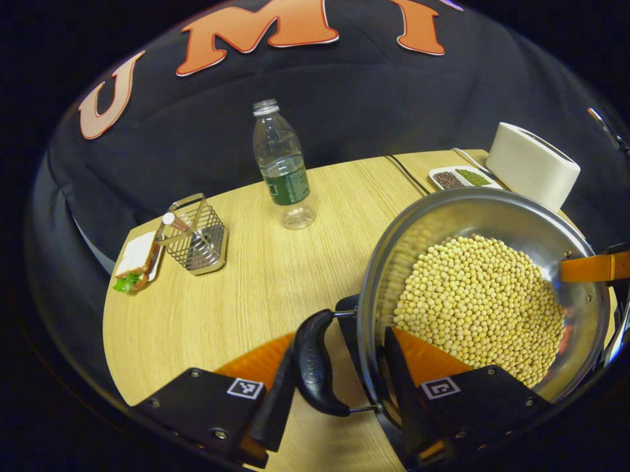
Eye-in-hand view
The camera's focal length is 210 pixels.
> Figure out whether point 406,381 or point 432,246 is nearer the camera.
point 406,381
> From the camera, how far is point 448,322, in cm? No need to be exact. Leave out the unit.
14
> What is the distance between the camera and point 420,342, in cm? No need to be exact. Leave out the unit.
11
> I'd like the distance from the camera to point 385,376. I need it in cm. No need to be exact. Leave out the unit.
9
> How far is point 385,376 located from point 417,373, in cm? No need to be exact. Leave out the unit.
2
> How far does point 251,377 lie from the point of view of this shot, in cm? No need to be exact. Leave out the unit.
8
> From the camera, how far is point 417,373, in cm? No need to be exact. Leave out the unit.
8
